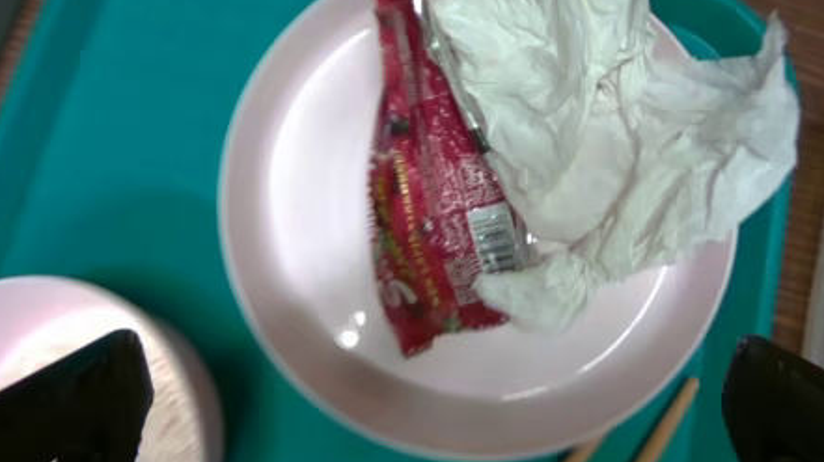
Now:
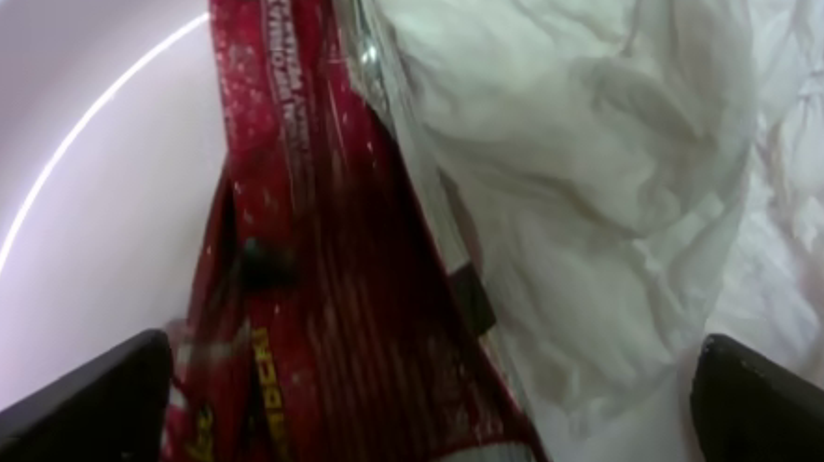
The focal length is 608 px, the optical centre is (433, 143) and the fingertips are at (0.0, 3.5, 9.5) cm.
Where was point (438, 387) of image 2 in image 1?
[468, 180]
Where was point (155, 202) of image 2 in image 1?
[354, 100]
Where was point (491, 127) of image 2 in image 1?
[490, 76]
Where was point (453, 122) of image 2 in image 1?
[474, 74]
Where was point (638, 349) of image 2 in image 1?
[549, 162]
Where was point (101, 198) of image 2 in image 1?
[331, 99]
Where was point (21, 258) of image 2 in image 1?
[296, 124]
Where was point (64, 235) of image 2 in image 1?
[315, 114]
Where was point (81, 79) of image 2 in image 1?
[322, 52]
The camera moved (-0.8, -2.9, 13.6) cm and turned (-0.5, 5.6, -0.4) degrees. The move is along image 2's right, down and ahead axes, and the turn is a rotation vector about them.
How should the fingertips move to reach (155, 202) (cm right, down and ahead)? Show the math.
Match in image 1: (354, 100)
Lens distortion: small
With the camera's turn undone = (354, 100) rotated by (0.5, -5.6, 0.4) degrees = (293, 93)
Shift in x = 293 - 155 = 138 px
Pixels from centre = 293 - 433 = -140 px
Depth = (focal length * move right - pixels from centre * move ahead) / shift = (608 * (-0.8) - (-140) * 13.6) / 138 = (-486.4 - (-1904)) / 138 = 1417.6 / 138 = 10.3 cm
Right of the camera = (x - centre x) * depth / focal length = (155 - 433) * 10.3 / 608 = -4.7 cm
Down from the camera = (y - centre y) * depth / focal length = (202 - 143) * 10.3 / 608 = 1.0 cm
Offset = (right, down, depth) - fingertips = (-4.7, 1.0, 10.3) - (0.0, 3.5, 9.5) = (-4.7, -2.5, 0.8) cm
Is that point where the fingertips would close? no
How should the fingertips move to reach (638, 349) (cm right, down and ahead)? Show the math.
Match in image 1: (549, 162)
Lens distortion: small
With the camera's turn undone = (549, 162) rotated by (0.5, -5.6, 0.4) degrees = (488, 157)
Shift in y = 157 - 349 = -192 px
Pixels from centre = 157 - 143 = 14 px
Depth = (focal length * move down - pixels from centre * move ahead) / shift = (608 * (-2.9) - 14 * 13.6) / (-192) = (-1763.2 - 190.4) / (-192) = -1953.6 / (-192) = 10.2 cm
Right of the camera = (x - centre x) * depth / focal length = (638 - 433) * 10.2 / 608 = 3.4 cm
Down from the camera = (y - centre y) * depth / focal length = (349 - 143) * 10.2 / 608 = 3.5 cm
Offset = (right, down, depth) - fingertips = (3.4, 3.5, 10.2) - (0.0, 3.5, 9.5) = (3.4, 0.0, 0.7) cm
Is that point where the fingertips would close? maybe
